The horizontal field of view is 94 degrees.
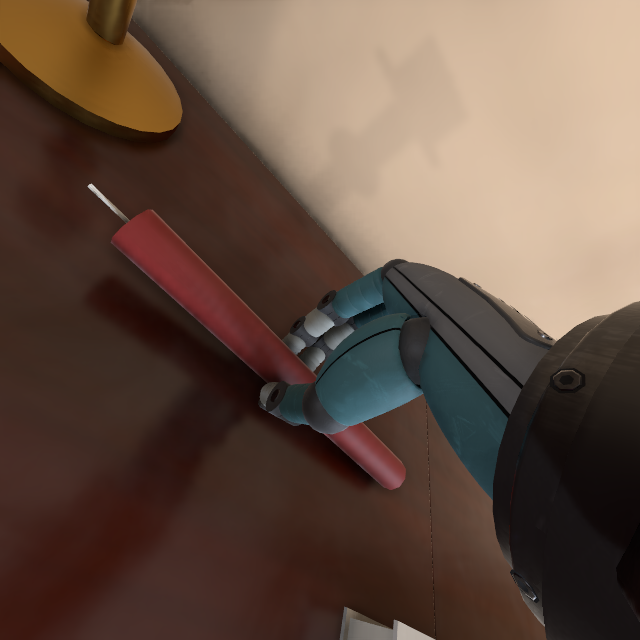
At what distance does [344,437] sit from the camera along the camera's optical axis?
16.2cm

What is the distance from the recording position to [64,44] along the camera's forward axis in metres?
0.137

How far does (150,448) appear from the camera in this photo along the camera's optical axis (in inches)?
4.47

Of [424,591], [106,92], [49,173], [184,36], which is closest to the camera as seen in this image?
[49,173]

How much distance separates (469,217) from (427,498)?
0.776ft

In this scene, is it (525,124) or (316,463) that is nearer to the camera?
(316,463)

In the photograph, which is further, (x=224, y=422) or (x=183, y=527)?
(x=224, y=422)

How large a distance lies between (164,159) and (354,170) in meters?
0.148

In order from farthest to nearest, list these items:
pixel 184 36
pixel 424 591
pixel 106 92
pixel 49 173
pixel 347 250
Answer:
pixel 347 250, pixel 184 36, pixel 424 591, pixel 106 92, pixel 49 173

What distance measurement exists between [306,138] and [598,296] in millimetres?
308

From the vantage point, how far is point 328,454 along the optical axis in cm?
17.7

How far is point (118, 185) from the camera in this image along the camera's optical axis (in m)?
0.147

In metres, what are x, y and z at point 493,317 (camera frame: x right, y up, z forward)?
(0.040, 0.001, 0.067)

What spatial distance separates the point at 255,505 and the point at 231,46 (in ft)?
0.967

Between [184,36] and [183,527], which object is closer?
[183,527]

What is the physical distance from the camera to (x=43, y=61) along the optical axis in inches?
5.19

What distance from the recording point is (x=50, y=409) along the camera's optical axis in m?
0.098

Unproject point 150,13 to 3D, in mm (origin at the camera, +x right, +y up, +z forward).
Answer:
(-121, 219, 210)

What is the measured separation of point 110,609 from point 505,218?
0.326 m

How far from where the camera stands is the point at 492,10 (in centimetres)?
17.5

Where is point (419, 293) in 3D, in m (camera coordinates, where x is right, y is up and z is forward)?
(0.029, 0.008, 0.087)

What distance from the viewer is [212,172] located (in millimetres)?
201

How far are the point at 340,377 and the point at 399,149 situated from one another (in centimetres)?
22.0
